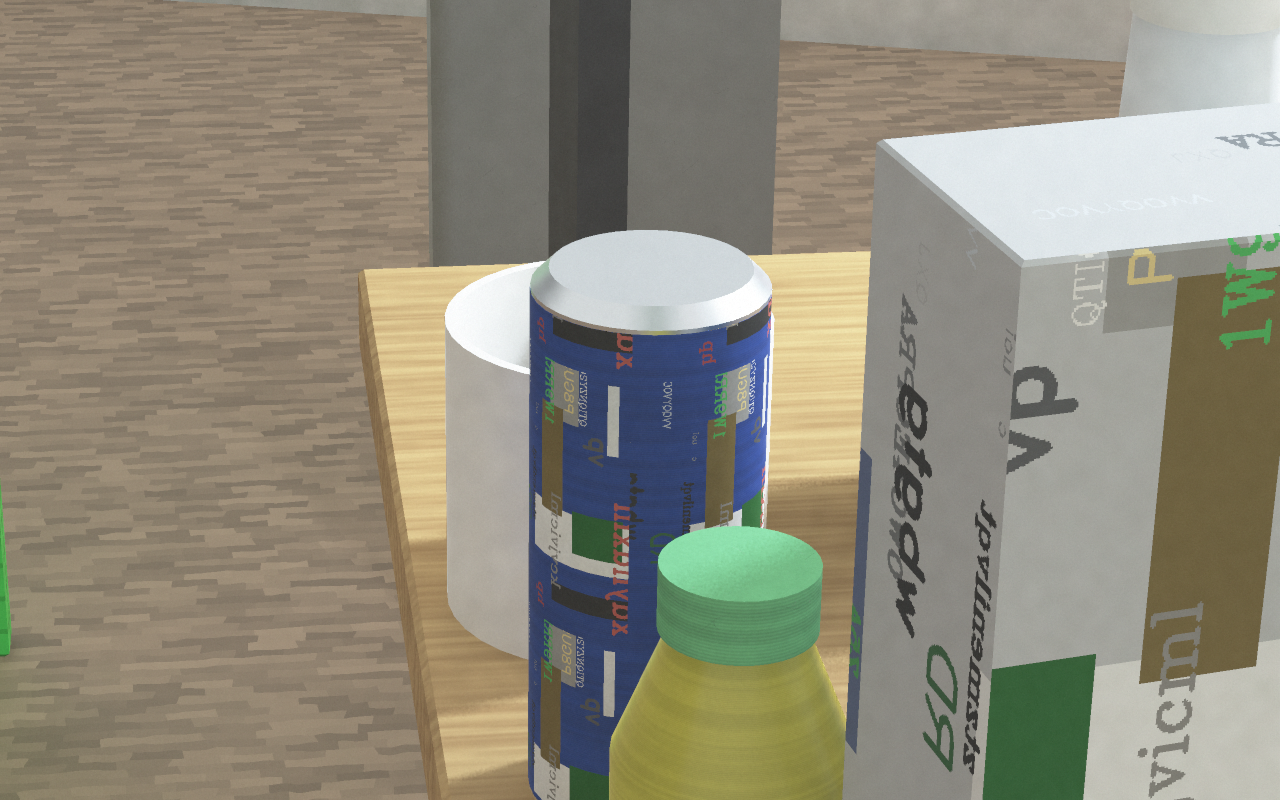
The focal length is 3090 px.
* **the can at pixel (629, 465) to the spot at (777, 345) dist:** 31.7cm
* **the spot at (777, 345) camera range:** 97.8cm
* **the can at pixel (629, 465) depth:** 66.6cm
* **the spot at (1020, 699) depth estimate:** 48.2cm
* **camera range to the spot at (955, 630):** 49.0cm
